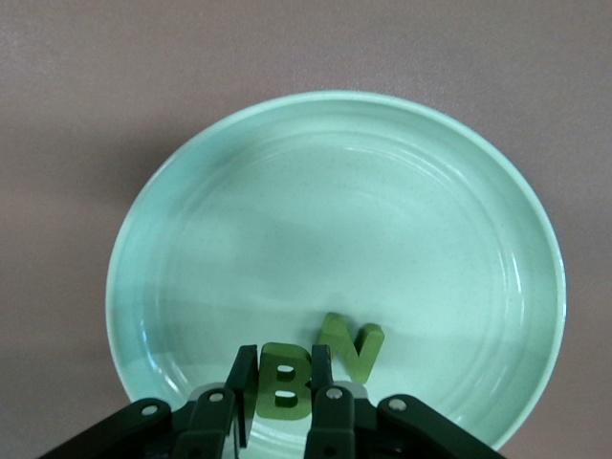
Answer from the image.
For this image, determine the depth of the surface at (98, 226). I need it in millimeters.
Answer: 174
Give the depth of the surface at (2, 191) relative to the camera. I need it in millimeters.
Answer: 170
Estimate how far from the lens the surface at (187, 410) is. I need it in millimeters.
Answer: 116
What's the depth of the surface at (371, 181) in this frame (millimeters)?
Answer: 163
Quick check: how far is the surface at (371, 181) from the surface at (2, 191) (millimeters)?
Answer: 170
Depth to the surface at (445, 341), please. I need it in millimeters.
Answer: 179
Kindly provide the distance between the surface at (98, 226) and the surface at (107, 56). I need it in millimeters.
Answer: 75
